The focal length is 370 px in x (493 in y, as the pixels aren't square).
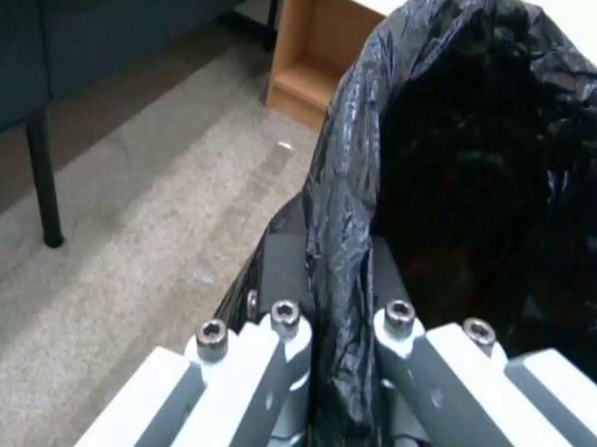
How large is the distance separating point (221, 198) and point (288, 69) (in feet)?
1.542

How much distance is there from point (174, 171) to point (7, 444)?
18.12 inches

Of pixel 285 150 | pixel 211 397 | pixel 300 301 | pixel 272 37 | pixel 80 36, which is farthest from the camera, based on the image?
pixel 272 37

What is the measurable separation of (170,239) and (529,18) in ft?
1.935

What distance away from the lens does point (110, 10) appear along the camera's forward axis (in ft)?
1.646

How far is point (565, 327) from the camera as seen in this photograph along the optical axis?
205 millimetres

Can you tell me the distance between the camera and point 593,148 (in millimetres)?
183

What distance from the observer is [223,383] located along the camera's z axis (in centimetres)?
7.4

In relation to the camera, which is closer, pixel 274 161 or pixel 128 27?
pixel 128 27

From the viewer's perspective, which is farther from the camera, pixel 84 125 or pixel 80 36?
pixel 84 125

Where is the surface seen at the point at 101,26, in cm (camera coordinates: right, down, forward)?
(-27.5, -20.7, 49.5)

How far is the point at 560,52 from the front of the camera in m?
0.168

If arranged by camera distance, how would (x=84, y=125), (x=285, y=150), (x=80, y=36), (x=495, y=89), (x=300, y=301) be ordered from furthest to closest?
(x=285, y=150) > (x=84, y=125) > (x=80, y=36) > (x=495, y=89) > (x=300, y=301)

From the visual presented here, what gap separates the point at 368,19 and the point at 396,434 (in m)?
1.196

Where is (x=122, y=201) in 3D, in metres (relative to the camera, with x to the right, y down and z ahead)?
(-0.330, -0.030, 0.664)

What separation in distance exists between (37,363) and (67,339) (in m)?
0.040

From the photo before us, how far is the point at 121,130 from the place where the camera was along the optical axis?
0.791 meters

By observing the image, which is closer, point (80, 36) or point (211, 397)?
point (211, 397)

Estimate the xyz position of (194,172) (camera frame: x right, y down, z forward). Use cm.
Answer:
(-22.4, -8.2, 77.3)

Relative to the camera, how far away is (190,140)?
0.841m

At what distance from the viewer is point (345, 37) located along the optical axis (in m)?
1.203

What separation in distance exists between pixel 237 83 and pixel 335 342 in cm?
107.3

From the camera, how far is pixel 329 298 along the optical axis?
99 mm
